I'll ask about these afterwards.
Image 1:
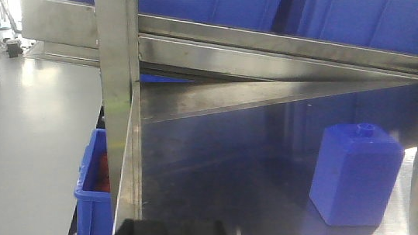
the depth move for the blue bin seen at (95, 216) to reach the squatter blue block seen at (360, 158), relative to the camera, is closer
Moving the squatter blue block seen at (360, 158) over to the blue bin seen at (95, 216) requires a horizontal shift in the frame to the left.
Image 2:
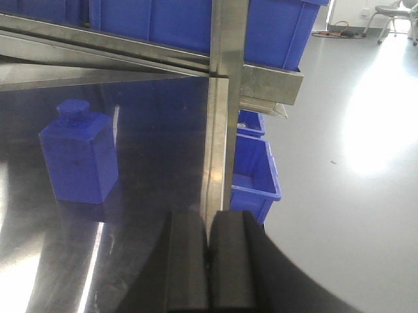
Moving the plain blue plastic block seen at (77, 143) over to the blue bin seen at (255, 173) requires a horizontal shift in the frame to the right.
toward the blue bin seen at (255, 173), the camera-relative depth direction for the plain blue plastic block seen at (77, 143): farther
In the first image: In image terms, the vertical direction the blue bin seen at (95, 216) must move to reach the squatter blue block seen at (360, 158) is up.
